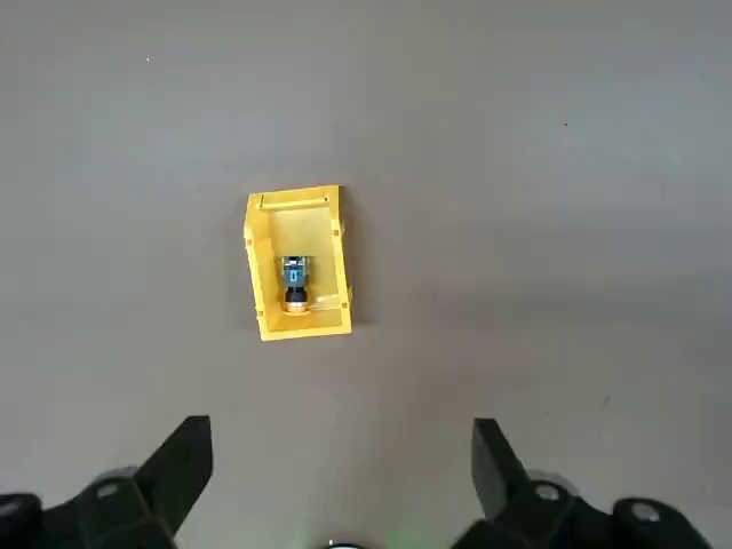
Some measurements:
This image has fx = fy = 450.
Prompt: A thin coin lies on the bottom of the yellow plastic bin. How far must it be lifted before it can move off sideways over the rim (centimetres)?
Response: 7.7

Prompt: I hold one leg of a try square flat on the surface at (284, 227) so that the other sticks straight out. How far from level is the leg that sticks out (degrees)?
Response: 89

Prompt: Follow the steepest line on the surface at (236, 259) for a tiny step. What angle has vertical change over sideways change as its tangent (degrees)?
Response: 0

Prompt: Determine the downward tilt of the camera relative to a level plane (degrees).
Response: 78

